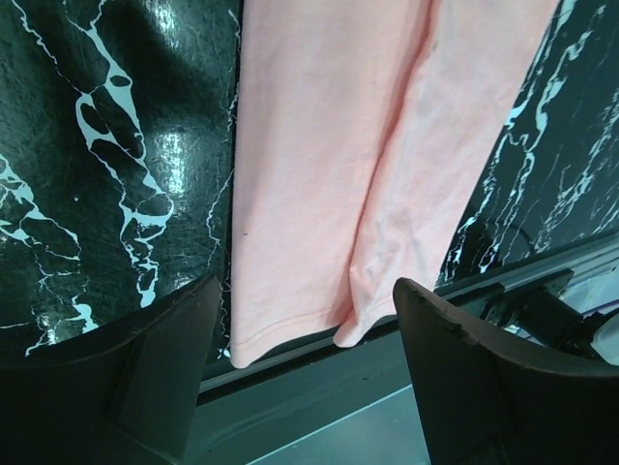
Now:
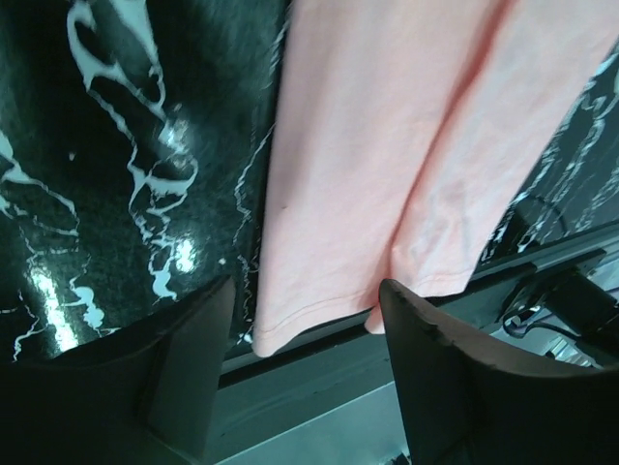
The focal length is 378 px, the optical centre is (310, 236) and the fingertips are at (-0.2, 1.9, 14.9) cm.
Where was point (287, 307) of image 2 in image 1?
[258, 322]
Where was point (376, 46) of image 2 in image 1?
[309, 107]
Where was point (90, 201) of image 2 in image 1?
[89, 232]
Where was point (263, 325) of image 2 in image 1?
[237, 338]
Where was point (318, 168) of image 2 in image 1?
[272, 201]
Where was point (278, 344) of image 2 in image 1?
[252, 356]
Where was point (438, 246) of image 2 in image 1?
[393, 267]
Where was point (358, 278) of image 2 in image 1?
[322, 297]
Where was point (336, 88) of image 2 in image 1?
[278, 140]
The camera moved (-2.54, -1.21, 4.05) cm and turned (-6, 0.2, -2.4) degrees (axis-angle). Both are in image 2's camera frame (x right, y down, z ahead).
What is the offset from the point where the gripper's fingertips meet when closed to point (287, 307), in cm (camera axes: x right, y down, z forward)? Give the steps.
In image 1: (258, 322)
Lens distortion: small
With the camera's turn undone = (258, 322) rotated by (6, -0.2, 2.4) degrees = (255, 279)
Parallax in x = 255 − 287 = -32 px
Pixels from centre = 255 − 310 = -55 px
Depth = (focal length × move right − pixels from centre × move ahead) ÷ parallax = (378 × (-2.54) − (-55) × 4.05) ÷ (-32) = (-960.12 − (-222.75)) ÷ (-32) = -737.37 ÷ (-32) = 23.0 cm
Right of the camera = (x − centre x) × depth ÷ focal length = (287 − 310) × 23.0 ÷ 378 = -1.4 cm
Down from the camera = (y − centre y) × depth ÷ focal length = (307 − 236) × 23.0 ÷ 378 = 4.3 cm
From the fingertips = (right, down, depth) − fingertips = (-1.4, 4.3, 23.0) − (-0.2, 1.9, 14.9) = (-1.2, 2.4, 8.1) cm
Is that point where the fingertips would close? no
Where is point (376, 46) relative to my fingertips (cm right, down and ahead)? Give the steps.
In image 1: (309, 107)
Lens distortion: small
With the camera's turn undone = (309, 107) rotated by (6, -0.2, 2.4) degrees = (314, 61)
Parallax in x = 314 − 376 = -62 px
Pixels from centre = 314 − 310 = 4 px
Depth = (focal length × move right − pixels from centre × move ahead) ÷ parallax = (378 × (-2.54) − 4 × 4.05) ÷ (-62) = (-960.12 − 16.2) ÷ (-62) = -976.32 ÷ (-62) = 15.7 cm
Right of the camera = (x − centre x) × depth ÷ focal length = (376 − 310) × 15.7 ÷ 378 = 2.7 cm
Down from the camera = (y − centre y) × depth ÷ focal length = (46 − 236) × 15.7 ÷ 378 = -7.9 cm
From the fingertips = (right, down, depth) − fingertips = (2.7, -7.9, 15.7) − (-0.2, 1.9, 14.9) = (2.9, -9.8, 0.8) cm
Is that point where the fingertips would close? no
